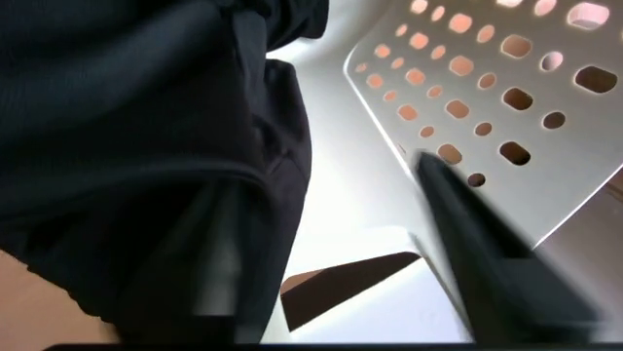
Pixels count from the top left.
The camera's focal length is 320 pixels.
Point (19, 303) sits 17 in from the camera.
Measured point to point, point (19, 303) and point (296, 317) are 18 in apart.
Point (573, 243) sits 21 in from the camera.
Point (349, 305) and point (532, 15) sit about 22 in from each other.
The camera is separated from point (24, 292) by 17 in.
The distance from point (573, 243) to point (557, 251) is 1 in.
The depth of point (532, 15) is 11 in.
